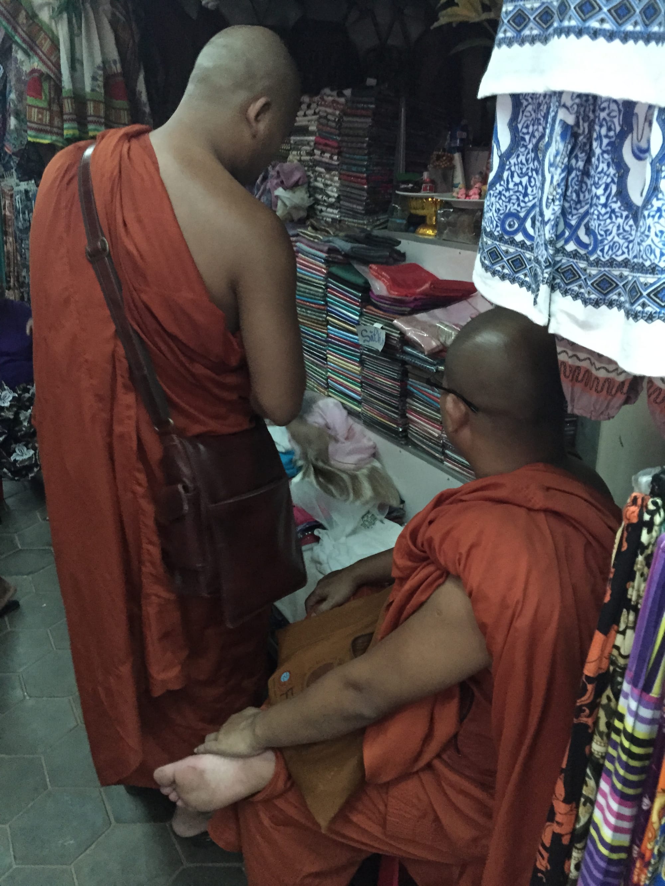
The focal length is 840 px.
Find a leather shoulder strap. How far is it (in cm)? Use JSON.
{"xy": [116, 304], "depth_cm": 150.8}
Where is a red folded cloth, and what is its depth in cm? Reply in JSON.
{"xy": [419, 282], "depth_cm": 219.7}
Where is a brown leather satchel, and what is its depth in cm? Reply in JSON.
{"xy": [206, 478], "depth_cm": 160.2}
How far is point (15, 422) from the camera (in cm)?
298.1
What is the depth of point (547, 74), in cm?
94.1
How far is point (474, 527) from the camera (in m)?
1.252
